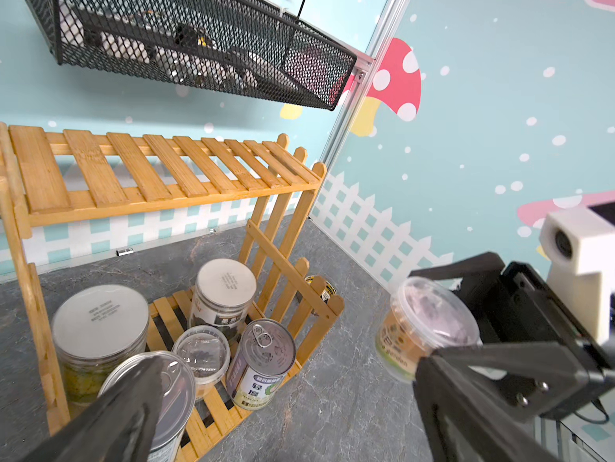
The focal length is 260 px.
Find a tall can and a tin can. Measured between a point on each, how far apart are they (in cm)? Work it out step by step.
Tall can: at (225, 280), depth ≈ 37.1 cm
Tin can: at (265, 357), depth ≈ 32.6 cm
Difference across the image ≈ 10.0 cm
Depth difference = 37.1 − 32.6 = 4.5 cm
Distance = √(difference across the image² + depth difference²) = √(10.0² + 4.5²) = 11.0 cm
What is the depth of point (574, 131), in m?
0.481
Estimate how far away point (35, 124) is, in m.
0.338
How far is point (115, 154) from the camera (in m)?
0.232
